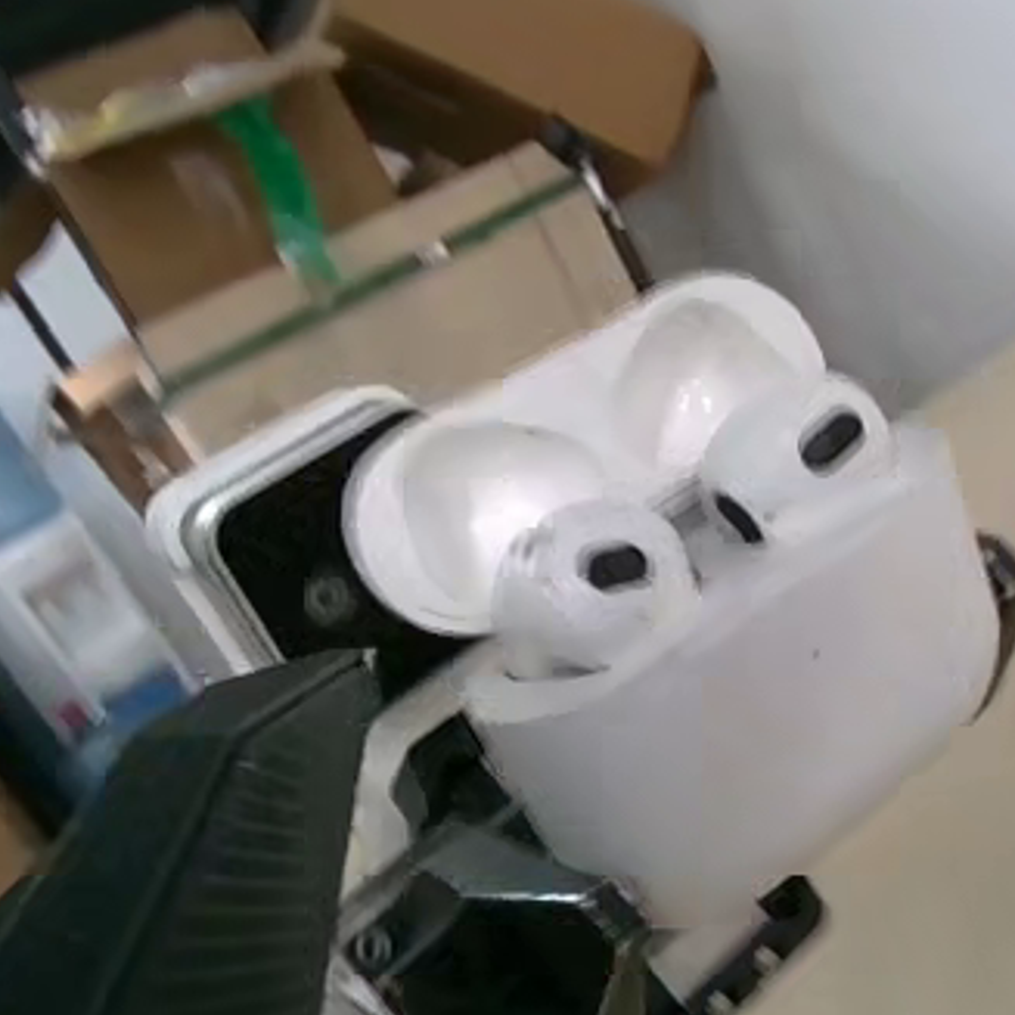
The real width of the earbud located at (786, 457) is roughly 1.4 cm.
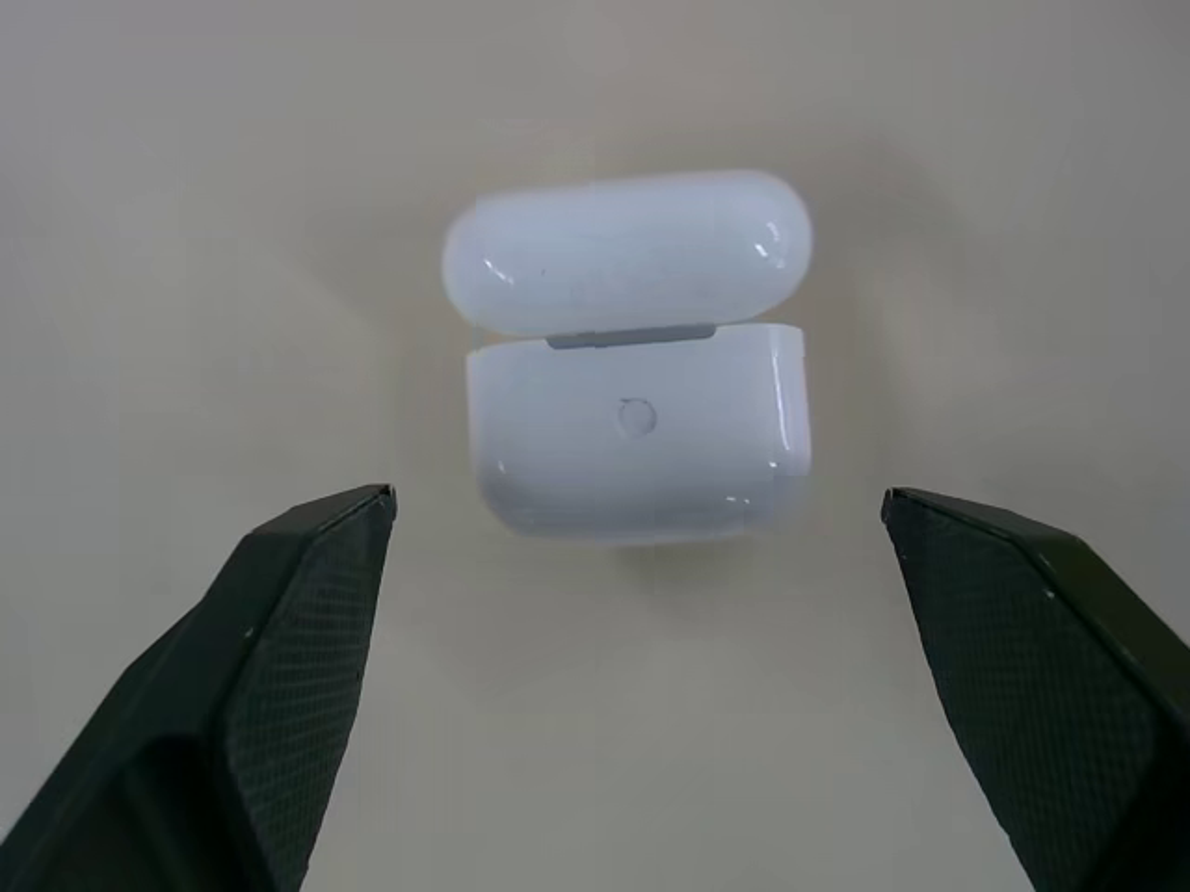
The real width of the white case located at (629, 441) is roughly 4.4 cm.
